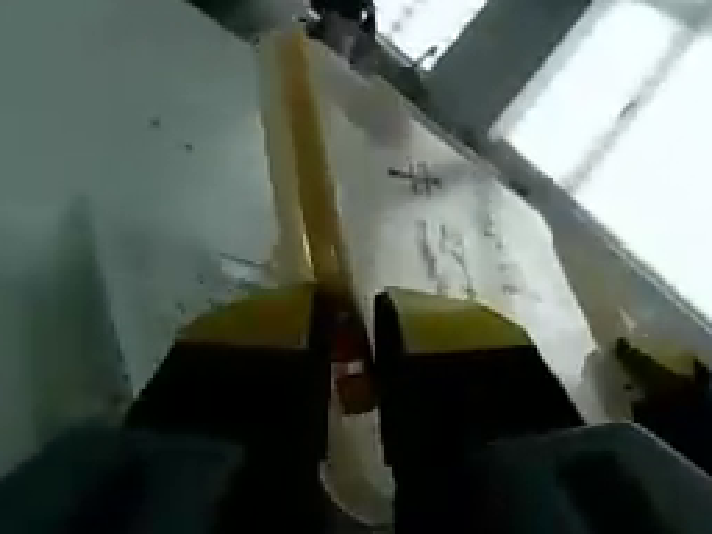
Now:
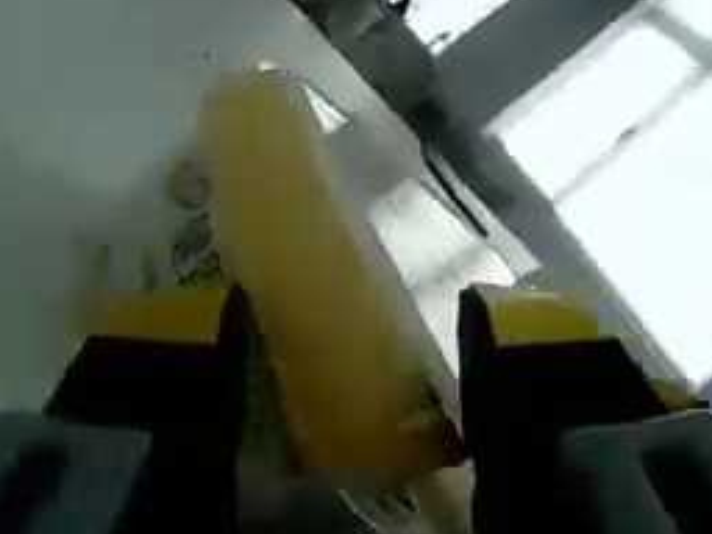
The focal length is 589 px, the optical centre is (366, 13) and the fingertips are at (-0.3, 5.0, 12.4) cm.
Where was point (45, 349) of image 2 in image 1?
[20, 402]
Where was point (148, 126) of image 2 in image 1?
[104, 192]
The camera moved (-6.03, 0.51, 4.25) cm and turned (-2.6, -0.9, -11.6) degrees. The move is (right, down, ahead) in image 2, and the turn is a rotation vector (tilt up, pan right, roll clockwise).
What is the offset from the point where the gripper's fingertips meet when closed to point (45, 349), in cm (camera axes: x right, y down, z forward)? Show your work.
In image 1: (20, 402)
Lens distortion: too large to triangulate
Depth by eye ~ 13.0 cm
Right of the camera ~ -9.2 cm
Down from the camera ~ 9.6 cm
From the fingertips = (right, down, depth) - fingertips = (-9.2, 9.6, 13.0) - (-0.3, 5.0, 12.4) = (-8.9, 4.6, 0.6) cm
Is that point where the fingertips would close? no
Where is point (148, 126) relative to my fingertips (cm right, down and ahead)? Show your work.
In image 1: (104, 192)
Lens distortion: too large to triangulate
Depth by eye ~ 28.8 cm
Right of the camera ~ -11.3 cm
Down from the camera ~ 5.9 cm
From the fingertips = (right, down, depth) - fingertips = (-11.3, 5.9, 28.8) - (-0.3, 5.0, 12.4) = (-11.0, 0.9, 16.4) cm
Is that point where the fingertips would close? no
